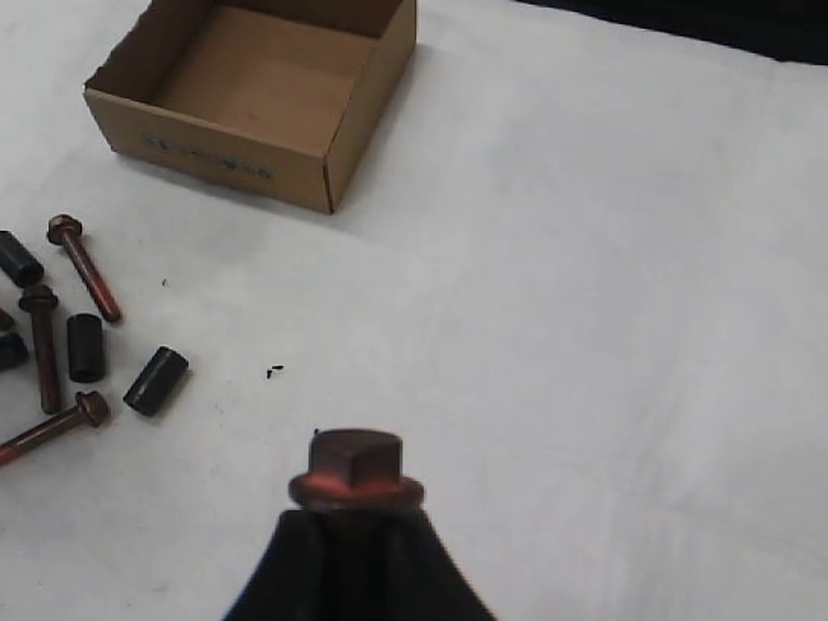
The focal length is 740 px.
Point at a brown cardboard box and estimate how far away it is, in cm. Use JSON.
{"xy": [259, 97], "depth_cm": 46.7}
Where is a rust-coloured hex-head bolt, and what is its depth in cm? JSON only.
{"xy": [63, 226], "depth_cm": 42.0}
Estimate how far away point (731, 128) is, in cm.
43.2
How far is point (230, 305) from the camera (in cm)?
40.5
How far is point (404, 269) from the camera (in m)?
0.407
